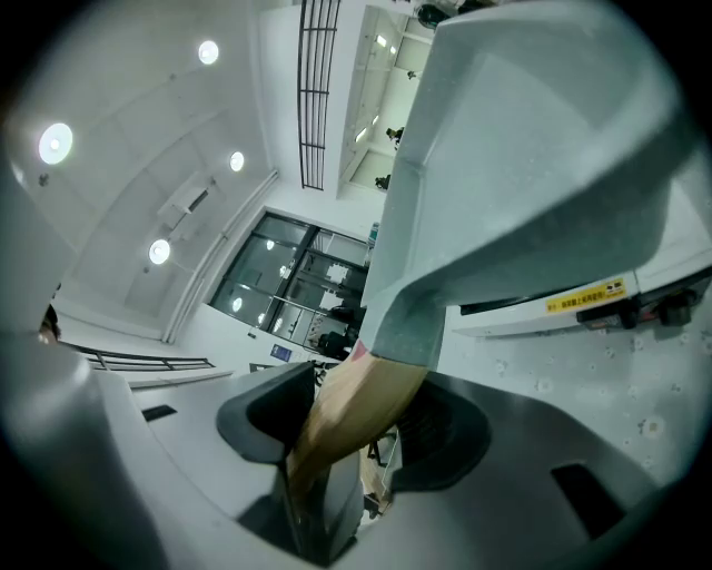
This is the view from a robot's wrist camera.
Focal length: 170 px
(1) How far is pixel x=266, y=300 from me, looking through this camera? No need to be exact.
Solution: 4.5 m.
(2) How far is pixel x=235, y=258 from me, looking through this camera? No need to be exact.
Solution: 4.7 m.
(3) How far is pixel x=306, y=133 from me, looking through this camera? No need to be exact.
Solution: 3.6 m.
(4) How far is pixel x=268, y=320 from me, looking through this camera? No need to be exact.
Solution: 4.3 m.
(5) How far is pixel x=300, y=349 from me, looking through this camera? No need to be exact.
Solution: 3.9 m.
